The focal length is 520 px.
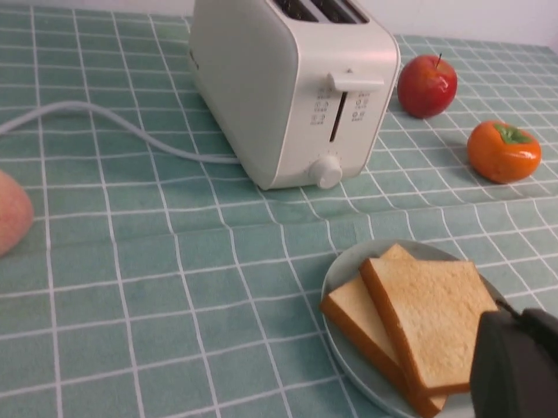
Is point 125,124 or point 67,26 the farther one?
point 67,26

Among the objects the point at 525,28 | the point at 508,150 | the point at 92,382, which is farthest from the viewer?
the point at 525,28

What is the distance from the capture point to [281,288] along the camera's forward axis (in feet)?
1.46

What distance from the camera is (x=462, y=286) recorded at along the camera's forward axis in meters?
0.44

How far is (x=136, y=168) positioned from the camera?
1.669 feet

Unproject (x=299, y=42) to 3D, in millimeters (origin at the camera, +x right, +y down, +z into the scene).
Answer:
(16, -133, 420)

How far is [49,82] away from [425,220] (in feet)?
1.39

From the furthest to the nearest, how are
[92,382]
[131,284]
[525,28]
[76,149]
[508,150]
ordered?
[525,28] → [508,150] → [76,149] → [131,284] → [92,382]

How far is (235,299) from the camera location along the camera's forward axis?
424 mm

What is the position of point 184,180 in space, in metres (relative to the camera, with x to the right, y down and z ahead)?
(-0.091, -0.028, 0.512)

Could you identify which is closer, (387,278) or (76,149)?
(387,278)

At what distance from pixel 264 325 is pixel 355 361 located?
0.07 m

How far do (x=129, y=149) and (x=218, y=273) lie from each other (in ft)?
0.56

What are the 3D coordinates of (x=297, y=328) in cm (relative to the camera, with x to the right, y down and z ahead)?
(1.5, 9.6, 41.7)

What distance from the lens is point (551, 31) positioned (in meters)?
1.05

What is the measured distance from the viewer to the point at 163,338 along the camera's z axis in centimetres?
38.4

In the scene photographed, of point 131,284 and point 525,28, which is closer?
point 131,284

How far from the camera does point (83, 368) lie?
35.6 centimetres

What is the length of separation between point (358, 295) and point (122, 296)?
18.0 cm

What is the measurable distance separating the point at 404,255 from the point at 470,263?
59mm

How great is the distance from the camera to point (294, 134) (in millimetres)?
473

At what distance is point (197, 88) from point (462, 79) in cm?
47.9

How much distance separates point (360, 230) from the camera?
0.51 metres
